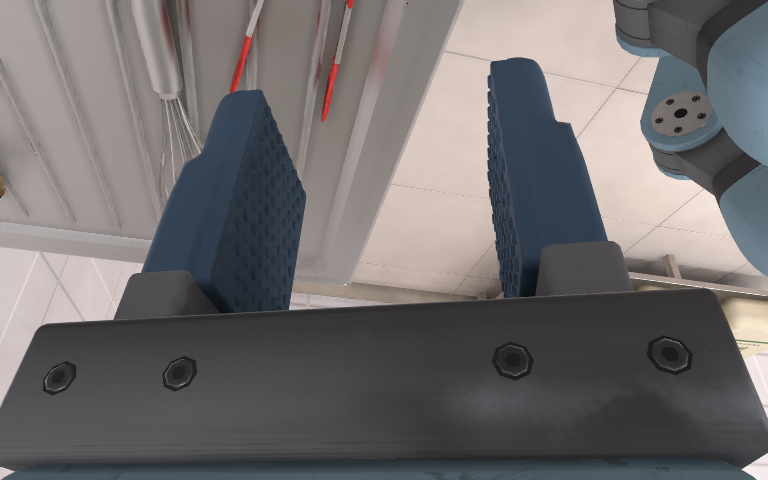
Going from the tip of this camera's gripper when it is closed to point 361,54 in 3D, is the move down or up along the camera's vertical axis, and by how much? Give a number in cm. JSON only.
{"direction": "up", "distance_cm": 10.6}

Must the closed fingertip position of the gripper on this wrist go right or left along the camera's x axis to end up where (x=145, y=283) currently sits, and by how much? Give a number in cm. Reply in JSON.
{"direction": "left", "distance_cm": 4.0}

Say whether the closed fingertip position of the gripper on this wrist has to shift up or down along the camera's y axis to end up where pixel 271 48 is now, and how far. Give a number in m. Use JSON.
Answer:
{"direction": "up", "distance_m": 0.109}

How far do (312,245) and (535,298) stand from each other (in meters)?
0.526

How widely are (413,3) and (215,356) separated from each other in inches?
12.07

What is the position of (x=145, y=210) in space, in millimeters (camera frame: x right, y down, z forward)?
(-244, -30, 529)

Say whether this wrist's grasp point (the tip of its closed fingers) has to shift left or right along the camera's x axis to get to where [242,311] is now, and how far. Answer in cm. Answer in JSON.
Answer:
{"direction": "left", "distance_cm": 2.7}

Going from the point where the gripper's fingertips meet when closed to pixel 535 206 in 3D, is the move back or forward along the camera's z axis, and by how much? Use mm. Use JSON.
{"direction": "back", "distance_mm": 45}

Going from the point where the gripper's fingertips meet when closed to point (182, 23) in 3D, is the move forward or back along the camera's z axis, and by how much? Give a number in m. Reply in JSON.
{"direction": "forward", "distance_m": 0.213}

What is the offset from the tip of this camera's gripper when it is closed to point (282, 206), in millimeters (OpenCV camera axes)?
(-25, 17, -3)

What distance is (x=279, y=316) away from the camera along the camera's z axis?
0.234 feet

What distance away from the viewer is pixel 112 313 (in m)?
1.769

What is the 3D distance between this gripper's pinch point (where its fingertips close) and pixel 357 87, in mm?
277

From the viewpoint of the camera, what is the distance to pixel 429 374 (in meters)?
0.063

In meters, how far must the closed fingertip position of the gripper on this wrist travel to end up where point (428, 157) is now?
1.687

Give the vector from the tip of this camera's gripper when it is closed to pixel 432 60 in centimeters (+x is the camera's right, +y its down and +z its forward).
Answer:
(3.3, -9.9, 23.0)

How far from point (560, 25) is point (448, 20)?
1177 millimetres

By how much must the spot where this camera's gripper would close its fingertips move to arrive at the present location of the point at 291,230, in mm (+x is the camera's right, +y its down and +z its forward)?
(-24, 23, 0)

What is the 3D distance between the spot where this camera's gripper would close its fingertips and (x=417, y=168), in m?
1.729

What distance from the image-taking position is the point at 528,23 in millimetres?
1345
